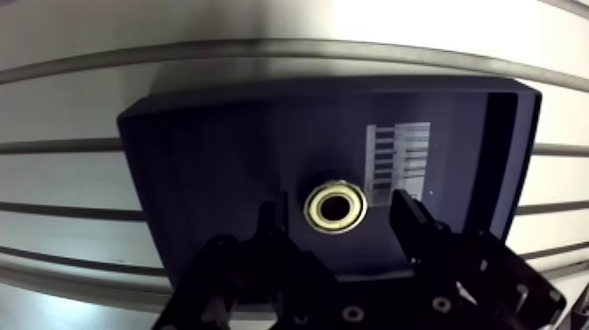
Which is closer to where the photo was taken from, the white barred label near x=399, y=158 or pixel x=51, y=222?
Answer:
the white barred label near x=399, y=158
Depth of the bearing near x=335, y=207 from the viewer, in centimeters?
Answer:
about 18.1 cm
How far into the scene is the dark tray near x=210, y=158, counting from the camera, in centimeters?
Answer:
about 17.5 cm
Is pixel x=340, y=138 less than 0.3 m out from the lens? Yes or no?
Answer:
yes
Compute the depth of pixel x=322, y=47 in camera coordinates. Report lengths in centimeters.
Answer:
about 15.8 cm
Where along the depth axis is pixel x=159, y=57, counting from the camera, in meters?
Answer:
about 0.159 m
